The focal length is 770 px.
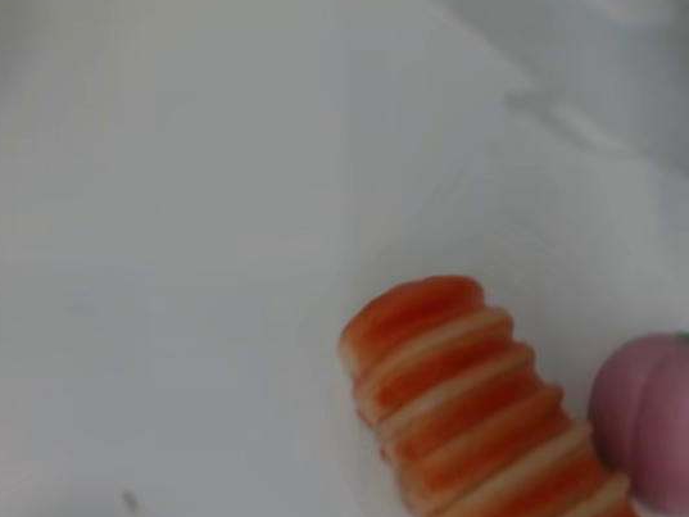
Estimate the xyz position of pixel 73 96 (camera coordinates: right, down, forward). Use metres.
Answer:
(-0.107, -0.064, 0.307)

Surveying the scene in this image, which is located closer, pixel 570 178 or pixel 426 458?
pixel 426 458

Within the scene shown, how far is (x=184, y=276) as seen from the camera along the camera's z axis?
276mm

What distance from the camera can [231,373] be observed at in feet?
0.86

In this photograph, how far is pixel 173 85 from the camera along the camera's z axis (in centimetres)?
31.9

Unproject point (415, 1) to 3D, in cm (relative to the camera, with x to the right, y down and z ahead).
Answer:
(3.3, -12.0, 36.9)

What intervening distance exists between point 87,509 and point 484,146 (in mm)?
209

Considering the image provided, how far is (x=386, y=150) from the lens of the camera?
1.056ft

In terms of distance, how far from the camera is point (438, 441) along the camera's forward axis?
0.711 feet

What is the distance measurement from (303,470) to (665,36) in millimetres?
279

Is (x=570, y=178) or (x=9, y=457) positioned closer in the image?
(x=9, y=457)

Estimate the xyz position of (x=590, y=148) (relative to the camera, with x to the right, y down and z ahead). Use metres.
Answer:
(0.106, -0.048, 0.342)

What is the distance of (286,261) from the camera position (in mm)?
287

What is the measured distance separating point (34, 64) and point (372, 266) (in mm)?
158

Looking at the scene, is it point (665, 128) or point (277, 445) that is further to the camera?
point (665, 128)

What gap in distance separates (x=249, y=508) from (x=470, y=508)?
0.07 metres

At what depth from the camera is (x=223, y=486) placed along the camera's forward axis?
0.24m

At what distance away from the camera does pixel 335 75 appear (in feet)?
1.11

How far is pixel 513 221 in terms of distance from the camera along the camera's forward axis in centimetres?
31.5

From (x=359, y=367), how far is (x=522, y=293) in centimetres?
8.8

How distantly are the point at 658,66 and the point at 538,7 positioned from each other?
6.3cm
